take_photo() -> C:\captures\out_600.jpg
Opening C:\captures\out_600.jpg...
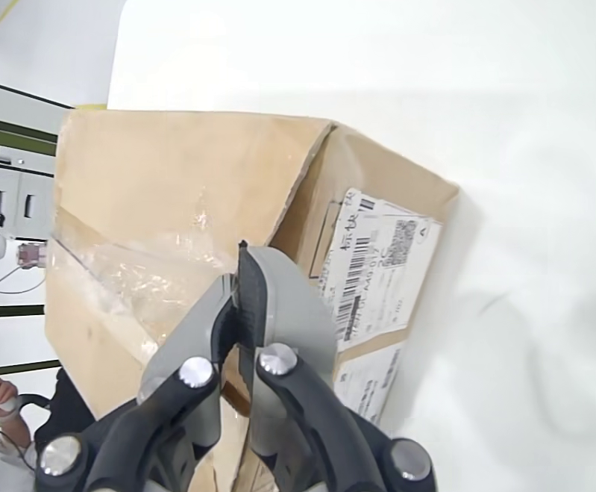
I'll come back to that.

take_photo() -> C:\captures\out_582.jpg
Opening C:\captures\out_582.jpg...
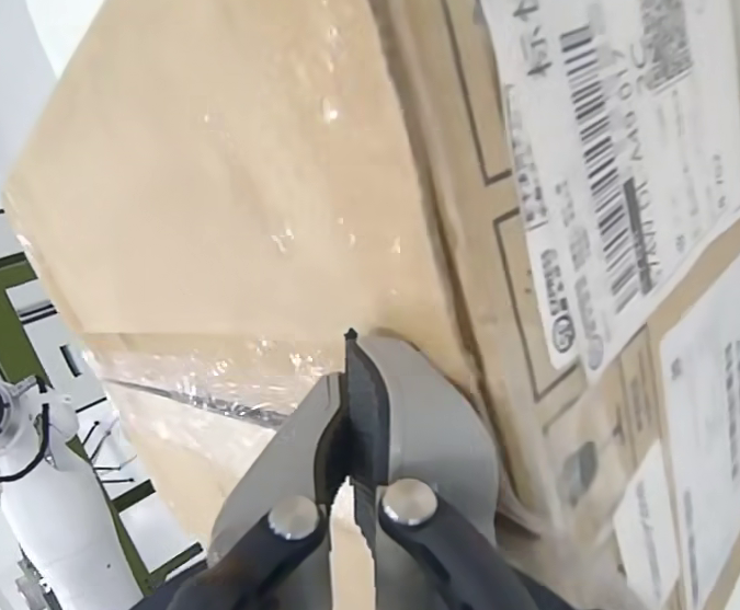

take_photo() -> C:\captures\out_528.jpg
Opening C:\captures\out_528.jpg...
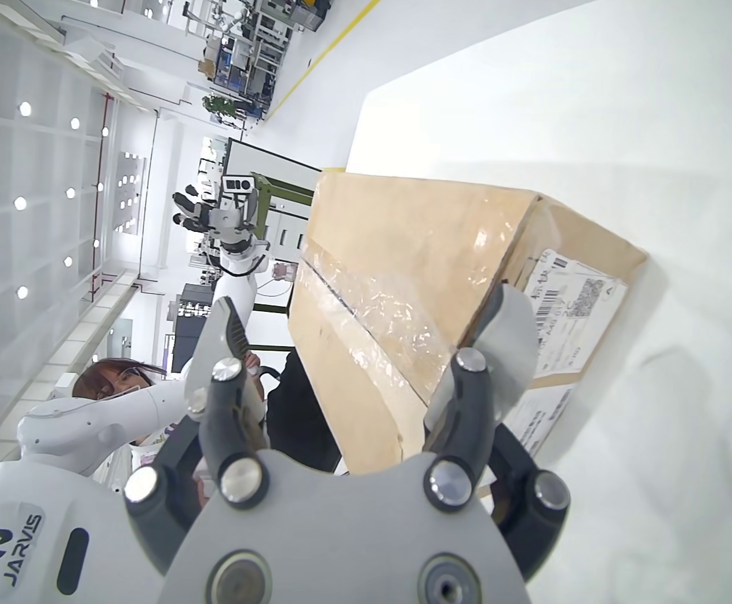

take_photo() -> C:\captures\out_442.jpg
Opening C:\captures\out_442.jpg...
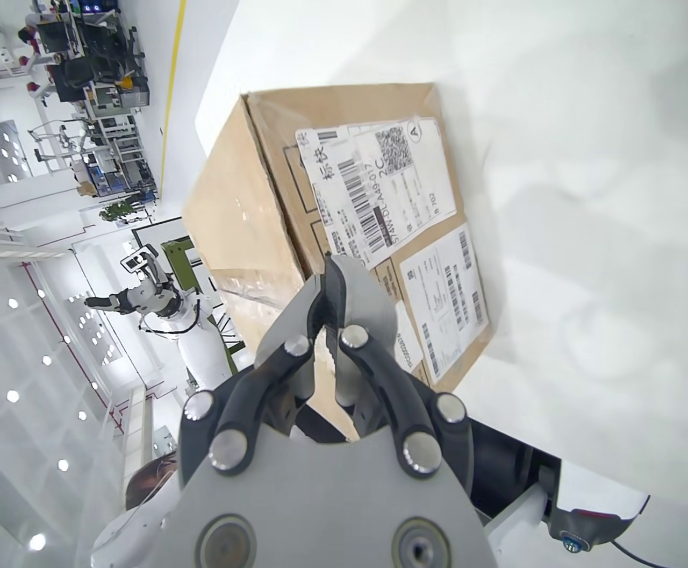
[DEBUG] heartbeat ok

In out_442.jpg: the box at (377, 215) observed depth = 16.3 cm.
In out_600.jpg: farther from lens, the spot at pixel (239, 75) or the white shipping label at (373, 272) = The spot at pixel (239, 75).
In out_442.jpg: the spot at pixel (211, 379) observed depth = 61.7 cm.
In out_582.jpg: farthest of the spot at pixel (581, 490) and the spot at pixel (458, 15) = The spot at pixel (581, 490).
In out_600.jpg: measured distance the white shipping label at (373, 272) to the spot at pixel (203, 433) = 13.8 cm.
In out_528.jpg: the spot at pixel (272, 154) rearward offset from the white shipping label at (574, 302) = 141.5 cm.
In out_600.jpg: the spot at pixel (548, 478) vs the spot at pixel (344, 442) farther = The spot at pixel (548, 478).
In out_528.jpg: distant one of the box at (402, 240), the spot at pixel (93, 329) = The spot at pixel (93, 329).
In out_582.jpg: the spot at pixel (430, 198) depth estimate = 9.4 cm.
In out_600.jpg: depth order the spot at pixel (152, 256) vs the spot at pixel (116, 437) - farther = The spot at pixel (152, 256).
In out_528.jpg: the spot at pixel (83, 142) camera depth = 441.6 cm.
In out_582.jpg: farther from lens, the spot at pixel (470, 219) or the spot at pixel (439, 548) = The spot at pixel (470, 219).
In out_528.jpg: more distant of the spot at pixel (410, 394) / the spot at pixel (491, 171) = The spot at pixel (491, 171).
